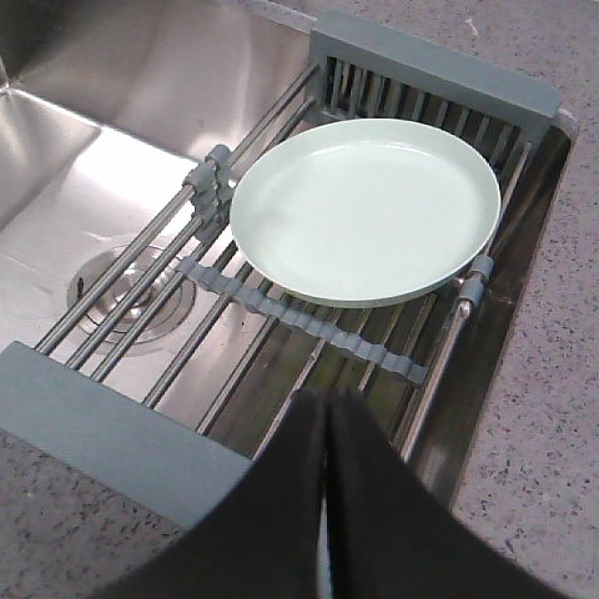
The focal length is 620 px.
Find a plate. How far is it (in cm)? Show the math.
Pixel: (360, 212)
Opposite edges: (231, 213), (498, 213)
Size in the image = 498 - 231 = 267 px
Real size ≈ 17.2 cm
Distance from the camera = focal length × real size / size in the image = 620 × 17.2 / 267 = 39.9 cm
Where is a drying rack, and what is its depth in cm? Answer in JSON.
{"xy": [368, 71], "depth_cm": 48.1}
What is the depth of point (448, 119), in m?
0.480
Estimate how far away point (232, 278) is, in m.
0.407
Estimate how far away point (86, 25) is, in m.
0.579
